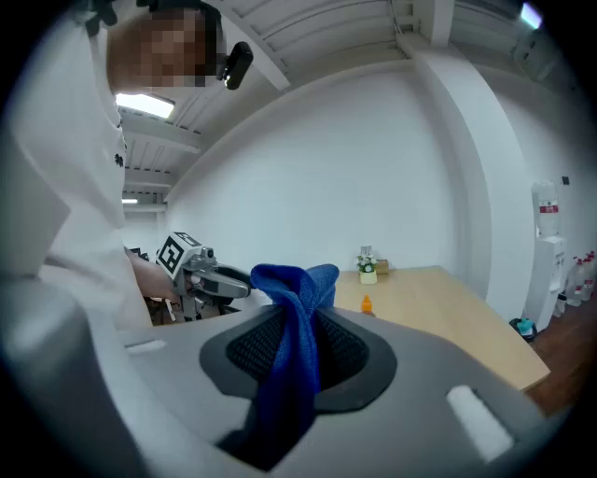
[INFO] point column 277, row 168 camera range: 1332 mm.
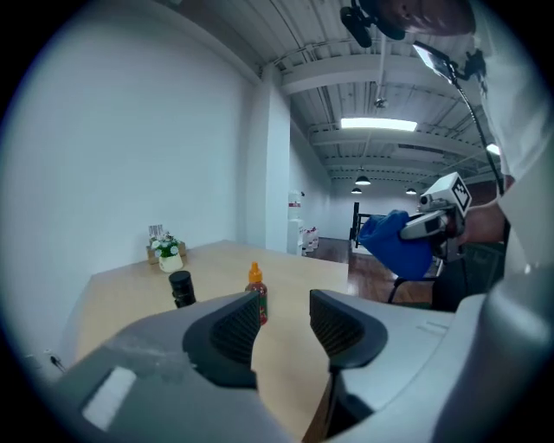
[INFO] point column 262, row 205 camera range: 1260 mm.
